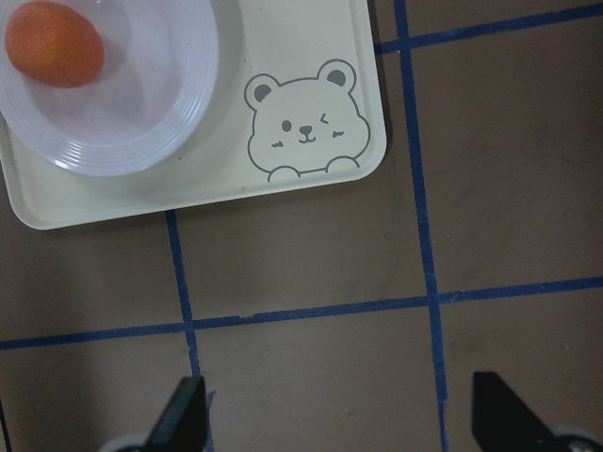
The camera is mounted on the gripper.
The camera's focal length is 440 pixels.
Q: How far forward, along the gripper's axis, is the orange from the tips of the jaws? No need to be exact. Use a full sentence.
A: Counting only the direction the gripper points, the orange is ahead of the jaw tips by 22 cm.
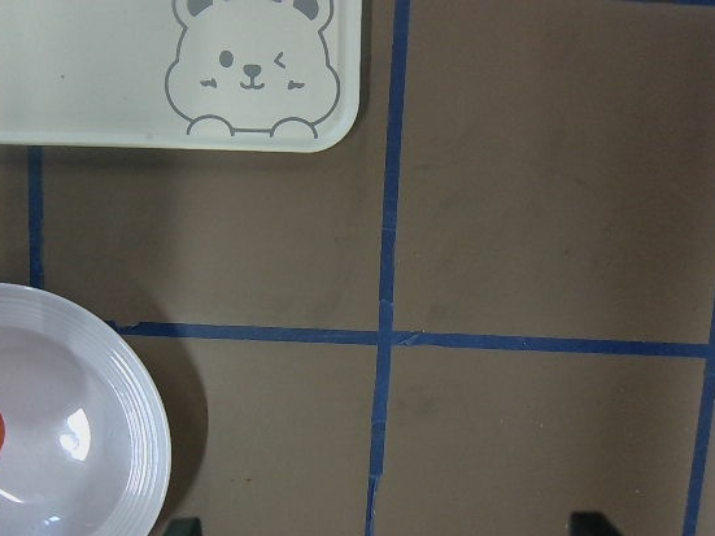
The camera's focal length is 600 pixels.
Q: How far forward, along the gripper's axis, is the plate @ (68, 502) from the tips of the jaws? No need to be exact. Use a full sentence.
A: Counting only the direction the gripper points, the plate @ (68, 502) is ahead of the jaw tips by 26 cm.
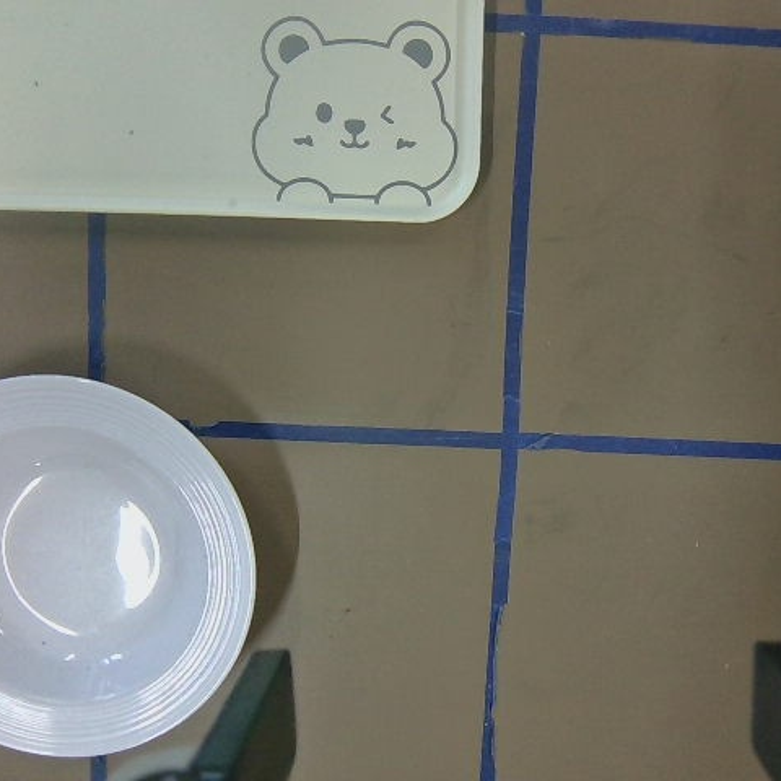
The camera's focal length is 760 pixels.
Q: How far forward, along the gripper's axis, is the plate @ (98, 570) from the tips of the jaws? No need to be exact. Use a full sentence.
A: Counting only the direction the gripper points, the plate @ (98, 570) is ahead of the jaw tips by 29 cm.
